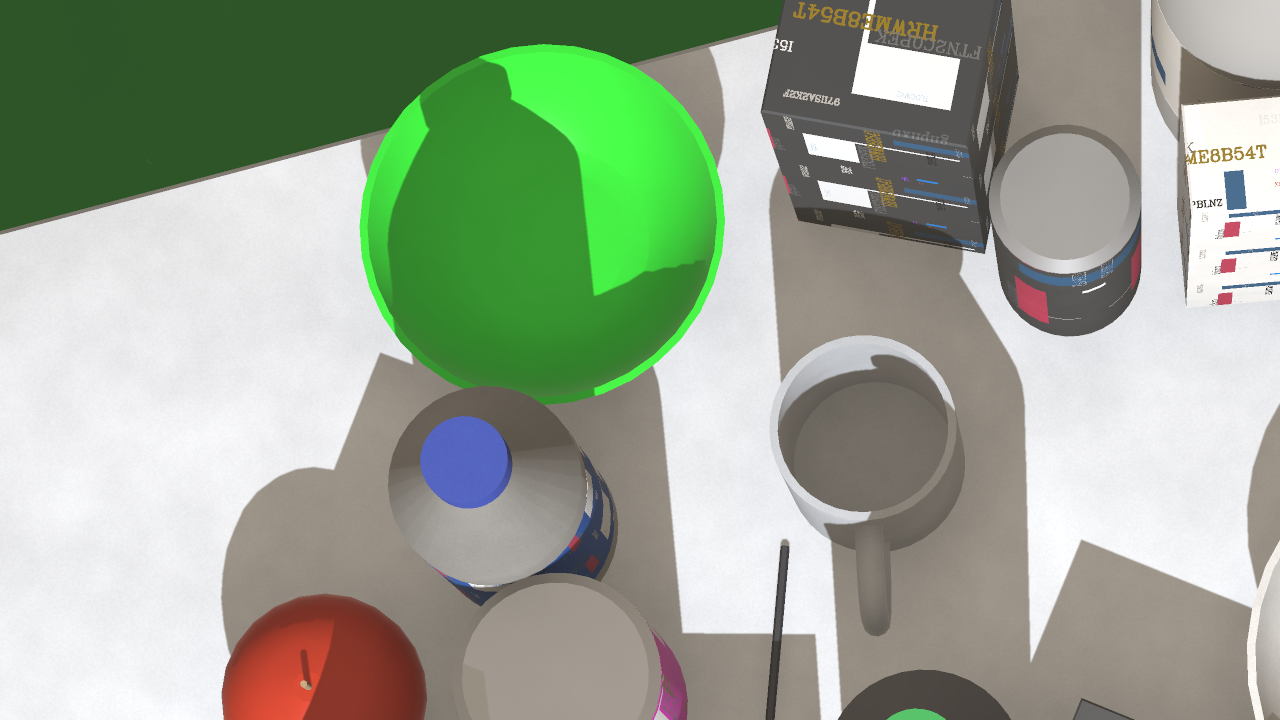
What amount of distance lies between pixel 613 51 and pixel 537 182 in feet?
2.807

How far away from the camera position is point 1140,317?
179.9cm

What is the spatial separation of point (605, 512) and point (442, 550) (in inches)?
4.01

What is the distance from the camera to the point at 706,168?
178.5 cm

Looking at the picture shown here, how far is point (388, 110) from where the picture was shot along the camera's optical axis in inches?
105.64

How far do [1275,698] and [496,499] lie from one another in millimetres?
298

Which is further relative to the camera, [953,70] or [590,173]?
[590,173]

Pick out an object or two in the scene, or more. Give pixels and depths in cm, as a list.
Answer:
- bottle (499, 493): 164.5 cm
- mug (869, 454): 179.7 cm

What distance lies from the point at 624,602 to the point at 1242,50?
0.292m

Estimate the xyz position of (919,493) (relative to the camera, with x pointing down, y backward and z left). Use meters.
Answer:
(0.047, -1.708, -0.099)

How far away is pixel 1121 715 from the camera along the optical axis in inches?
67.39

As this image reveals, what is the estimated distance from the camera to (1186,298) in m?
1.781

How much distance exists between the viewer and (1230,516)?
1.783 m

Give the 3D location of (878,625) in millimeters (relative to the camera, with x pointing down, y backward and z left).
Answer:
(95, -1729, -86)

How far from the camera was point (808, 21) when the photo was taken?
1637 millimetres

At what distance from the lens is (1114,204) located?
1.671 m

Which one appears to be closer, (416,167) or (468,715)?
(468,715)

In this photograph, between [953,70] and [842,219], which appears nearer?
[953,70]
